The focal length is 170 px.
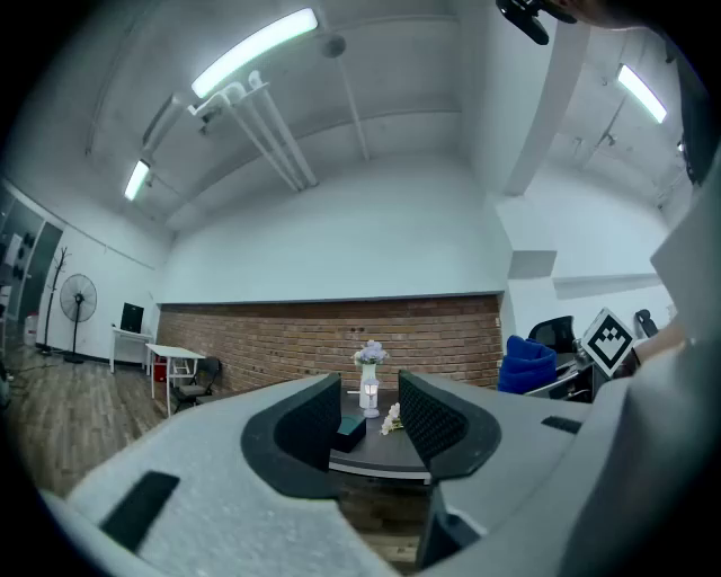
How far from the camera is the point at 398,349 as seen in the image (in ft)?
3.882

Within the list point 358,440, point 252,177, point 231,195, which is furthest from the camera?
point 231,195

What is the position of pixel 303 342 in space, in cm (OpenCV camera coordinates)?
(-52.5, 44.3, 135.2)

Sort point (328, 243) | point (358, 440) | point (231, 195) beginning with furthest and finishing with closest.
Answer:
point (231, 195), point (328, 243), point (358, 440)

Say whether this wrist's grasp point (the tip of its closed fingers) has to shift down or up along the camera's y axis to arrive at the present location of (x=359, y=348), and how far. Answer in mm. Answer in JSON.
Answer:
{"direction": "down", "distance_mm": 394}

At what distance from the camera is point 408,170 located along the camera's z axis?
1496 mm

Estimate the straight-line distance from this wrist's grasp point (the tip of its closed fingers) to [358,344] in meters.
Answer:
1.203

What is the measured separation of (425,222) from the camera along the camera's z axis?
127.7 cm

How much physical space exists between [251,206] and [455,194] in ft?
7.970

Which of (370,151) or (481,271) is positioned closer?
(481,271)

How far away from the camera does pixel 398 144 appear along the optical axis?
151.8 centimetres

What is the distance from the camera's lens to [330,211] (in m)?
1.530

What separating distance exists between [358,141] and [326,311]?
179.5 cm

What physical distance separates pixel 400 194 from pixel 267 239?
1411mm

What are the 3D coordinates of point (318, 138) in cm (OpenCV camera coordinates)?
(-51.0, -161.8, 143.2)

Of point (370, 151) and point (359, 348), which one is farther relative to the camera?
point (370, 151)

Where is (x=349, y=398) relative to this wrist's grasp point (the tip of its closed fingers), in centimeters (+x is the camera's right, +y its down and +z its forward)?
(-10.6, 60.4, 81.4)

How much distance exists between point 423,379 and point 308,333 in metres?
1.417

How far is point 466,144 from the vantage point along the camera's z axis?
4.240 feet

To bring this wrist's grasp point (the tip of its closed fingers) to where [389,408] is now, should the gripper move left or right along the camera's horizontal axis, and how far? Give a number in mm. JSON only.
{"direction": "right", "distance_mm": 110}

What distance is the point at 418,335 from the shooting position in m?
1.184

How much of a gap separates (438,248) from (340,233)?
80.9 cm

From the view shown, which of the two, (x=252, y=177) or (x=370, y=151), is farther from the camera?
(x=252, y=177)

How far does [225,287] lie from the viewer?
1588mm

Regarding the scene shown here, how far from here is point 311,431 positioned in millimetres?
69

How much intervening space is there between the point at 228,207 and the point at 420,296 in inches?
120.00

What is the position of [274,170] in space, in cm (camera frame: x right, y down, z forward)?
(-117.6, -152.5, 177.4)
